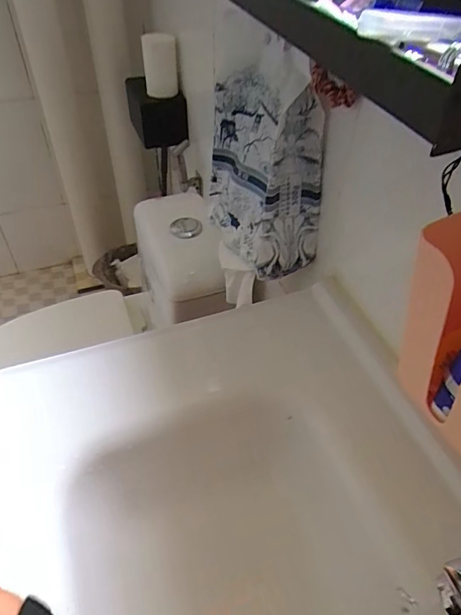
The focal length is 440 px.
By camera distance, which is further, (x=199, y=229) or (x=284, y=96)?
(x=199, y=229)

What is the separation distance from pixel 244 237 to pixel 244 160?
0.372ft

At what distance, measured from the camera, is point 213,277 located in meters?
0.873

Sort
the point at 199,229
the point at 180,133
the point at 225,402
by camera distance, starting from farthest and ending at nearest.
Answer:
the point at 180,133, the point at 199,229, the point at 225,402

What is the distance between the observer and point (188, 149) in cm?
114.2

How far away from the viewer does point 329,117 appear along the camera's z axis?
1.770 feet

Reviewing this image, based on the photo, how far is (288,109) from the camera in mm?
557

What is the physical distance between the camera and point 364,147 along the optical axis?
0.555 m

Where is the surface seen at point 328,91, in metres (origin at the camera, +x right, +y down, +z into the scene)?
(0.114, -0.250, 0.511)

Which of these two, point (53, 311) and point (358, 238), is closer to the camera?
point (358, 238)

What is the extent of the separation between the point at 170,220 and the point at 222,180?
0.253 meters

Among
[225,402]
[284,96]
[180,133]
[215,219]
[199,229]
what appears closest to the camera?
[225,402]

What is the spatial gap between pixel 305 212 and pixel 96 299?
704 millimetres

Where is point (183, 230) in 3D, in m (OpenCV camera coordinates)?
(-0.099, -0.162, 0.935)

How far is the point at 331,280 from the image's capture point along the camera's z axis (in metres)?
0.639

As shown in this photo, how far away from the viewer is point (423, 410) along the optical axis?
1.308ft

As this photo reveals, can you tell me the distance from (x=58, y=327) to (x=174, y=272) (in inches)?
17.04

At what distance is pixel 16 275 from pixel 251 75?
1.454 m

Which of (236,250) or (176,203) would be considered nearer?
(236,250)

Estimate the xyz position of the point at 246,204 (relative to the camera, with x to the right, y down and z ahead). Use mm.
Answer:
(25, -157, 674)

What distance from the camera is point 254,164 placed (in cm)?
64.7

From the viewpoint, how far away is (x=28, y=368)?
53.2 centimetres

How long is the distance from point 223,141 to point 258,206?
135mm
